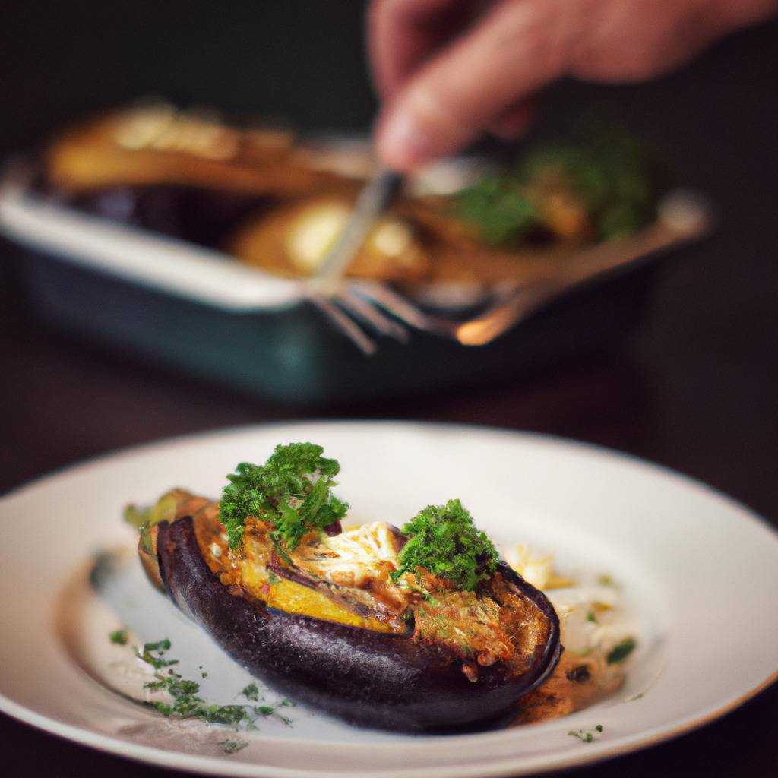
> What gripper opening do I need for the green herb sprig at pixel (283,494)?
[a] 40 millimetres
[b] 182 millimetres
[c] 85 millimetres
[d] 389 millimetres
a
